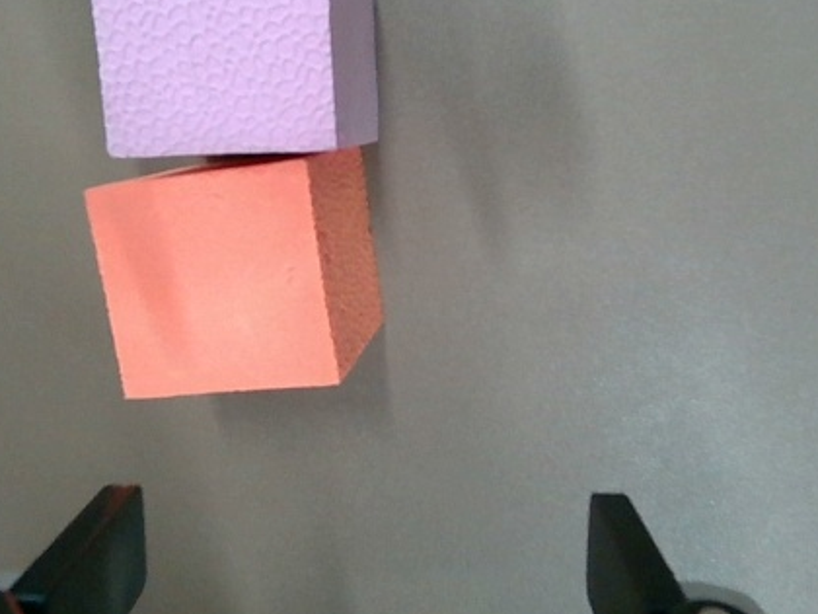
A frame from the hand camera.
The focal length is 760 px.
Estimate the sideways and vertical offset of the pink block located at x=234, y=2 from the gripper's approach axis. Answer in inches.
left by 1.3 / up by 4.7

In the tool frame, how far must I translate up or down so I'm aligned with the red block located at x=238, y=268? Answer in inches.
up by 2.1

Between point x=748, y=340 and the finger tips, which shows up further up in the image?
point x=748, y=340

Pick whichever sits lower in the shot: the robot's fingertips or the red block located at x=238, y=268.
the robot's fingertips

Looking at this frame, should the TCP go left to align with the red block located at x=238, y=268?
yes

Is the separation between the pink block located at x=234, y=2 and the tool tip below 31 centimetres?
yes

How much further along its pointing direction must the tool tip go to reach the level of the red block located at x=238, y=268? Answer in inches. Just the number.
1.4

